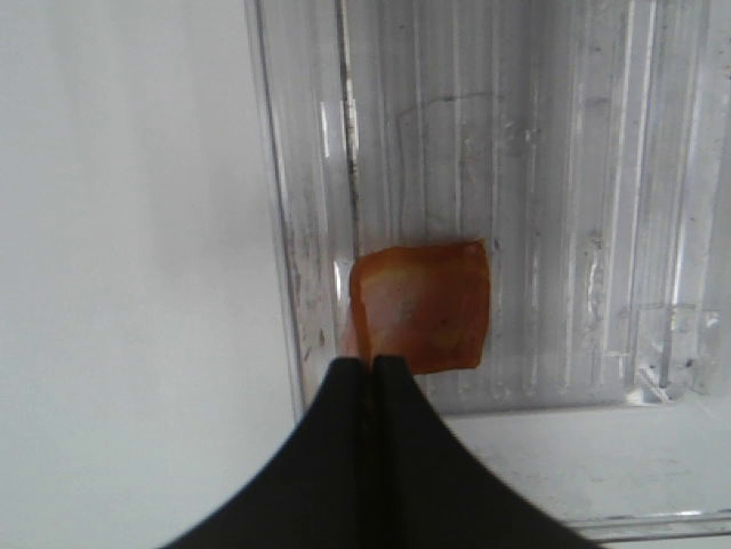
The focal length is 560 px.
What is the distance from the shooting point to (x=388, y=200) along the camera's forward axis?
0.17 meters

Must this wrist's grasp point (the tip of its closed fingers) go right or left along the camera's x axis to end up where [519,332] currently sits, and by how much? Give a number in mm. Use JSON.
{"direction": "right", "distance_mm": 51}

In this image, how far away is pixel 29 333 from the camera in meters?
0.18

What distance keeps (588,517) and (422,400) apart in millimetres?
151

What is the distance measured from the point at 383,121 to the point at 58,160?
9.7cm

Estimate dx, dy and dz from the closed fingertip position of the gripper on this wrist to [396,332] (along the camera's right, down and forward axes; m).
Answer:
(0.011, -0.005, 0.059)

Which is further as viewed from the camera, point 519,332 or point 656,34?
point 519,332

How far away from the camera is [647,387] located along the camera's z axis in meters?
0.19

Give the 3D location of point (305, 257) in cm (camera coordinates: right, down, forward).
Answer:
(-1.8, 0.3, 17.8)

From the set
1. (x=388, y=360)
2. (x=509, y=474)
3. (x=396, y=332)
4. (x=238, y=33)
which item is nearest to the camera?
(x=388, y=360)

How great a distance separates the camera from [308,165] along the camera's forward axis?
169mm

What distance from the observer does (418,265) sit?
0.574 feet

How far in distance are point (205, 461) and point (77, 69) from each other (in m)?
0.13

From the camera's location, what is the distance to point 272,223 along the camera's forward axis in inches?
6.85

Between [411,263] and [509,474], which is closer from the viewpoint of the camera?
[411,263]

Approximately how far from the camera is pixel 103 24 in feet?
0.52

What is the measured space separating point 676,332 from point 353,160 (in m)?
0.12

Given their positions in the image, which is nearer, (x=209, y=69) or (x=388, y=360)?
(x=388, y=360)

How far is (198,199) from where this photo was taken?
0.17m

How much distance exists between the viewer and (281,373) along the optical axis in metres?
0.19

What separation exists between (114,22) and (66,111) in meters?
0.03

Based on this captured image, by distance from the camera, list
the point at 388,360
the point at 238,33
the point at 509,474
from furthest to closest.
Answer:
the point at 509,474 > the point at 238,33 > the point at 388,360

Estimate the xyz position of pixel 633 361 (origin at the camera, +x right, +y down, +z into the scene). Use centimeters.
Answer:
(8.9, 3.7, 18.9)

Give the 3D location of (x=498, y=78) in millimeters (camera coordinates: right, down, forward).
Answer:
(38, -49, 161)

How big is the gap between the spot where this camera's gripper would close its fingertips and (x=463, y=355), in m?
0.07

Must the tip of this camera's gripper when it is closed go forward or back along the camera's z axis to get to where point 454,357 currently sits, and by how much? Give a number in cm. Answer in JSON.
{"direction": "forward", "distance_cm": 6.0}

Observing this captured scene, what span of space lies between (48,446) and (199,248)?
0.09 meters
